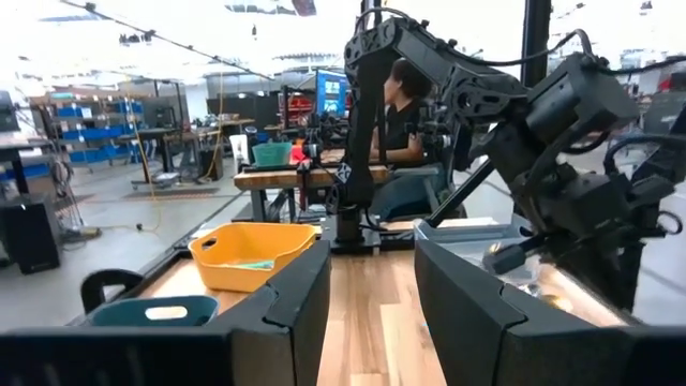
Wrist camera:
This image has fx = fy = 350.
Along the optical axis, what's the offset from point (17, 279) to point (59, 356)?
-2.62 m
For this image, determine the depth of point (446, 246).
0.69 m
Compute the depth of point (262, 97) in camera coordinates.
5.06 m
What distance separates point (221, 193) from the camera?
4.80 m
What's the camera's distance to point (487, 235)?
0.70 m
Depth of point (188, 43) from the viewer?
4.79 m
